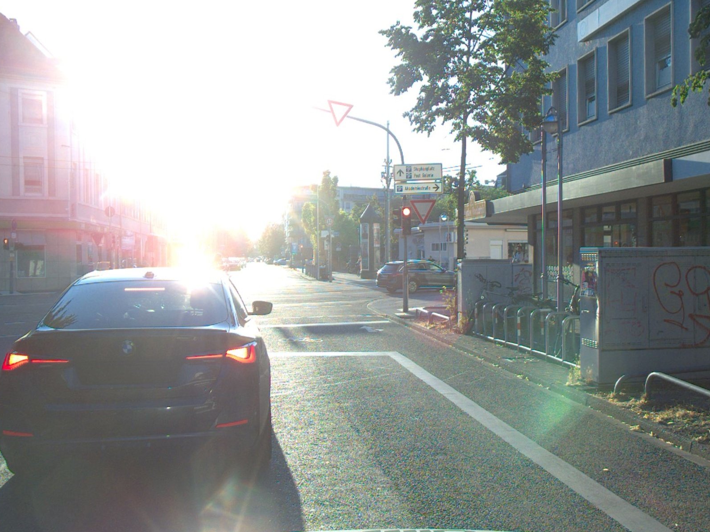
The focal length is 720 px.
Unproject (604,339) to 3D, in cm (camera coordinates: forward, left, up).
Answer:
(872, -306, -85)

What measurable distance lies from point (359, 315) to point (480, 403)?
13.1m

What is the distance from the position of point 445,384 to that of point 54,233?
3645 centimetres

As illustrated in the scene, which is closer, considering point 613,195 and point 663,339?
point 663,339

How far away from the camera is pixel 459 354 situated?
40.0ft

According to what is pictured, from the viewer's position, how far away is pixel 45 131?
133 ft

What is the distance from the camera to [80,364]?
455 centimetres

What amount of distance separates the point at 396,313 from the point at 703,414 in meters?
14.4

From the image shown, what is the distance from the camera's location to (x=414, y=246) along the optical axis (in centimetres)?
6730

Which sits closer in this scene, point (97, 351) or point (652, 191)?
point (97, 351)

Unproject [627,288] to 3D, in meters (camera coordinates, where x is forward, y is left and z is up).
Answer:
(8.73, -3.34, -0.26)

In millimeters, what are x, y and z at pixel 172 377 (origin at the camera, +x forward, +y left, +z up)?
(4637, 1162, -681)

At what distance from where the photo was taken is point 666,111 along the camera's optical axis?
1586 centimetres

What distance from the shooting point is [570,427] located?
22.5 feet

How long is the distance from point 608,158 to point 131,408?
54.1ft

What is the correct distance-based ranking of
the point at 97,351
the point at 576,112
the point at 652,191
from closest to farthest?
1. the point at 97,351
2. the point at 652,191
3. the point at 576,112

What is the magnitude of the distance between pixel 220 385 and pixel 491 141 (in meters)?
12.5

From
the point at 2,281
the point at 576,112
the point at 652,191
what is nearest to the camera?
the point at 652,191

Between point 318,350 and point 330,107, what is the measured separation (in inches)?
417

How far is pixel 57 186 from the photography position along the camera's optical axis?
40932 millimetres

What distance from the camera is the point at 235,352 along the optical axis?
4816mm

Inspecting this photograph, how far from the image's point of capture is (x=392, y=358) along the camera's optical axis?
11.8 metres
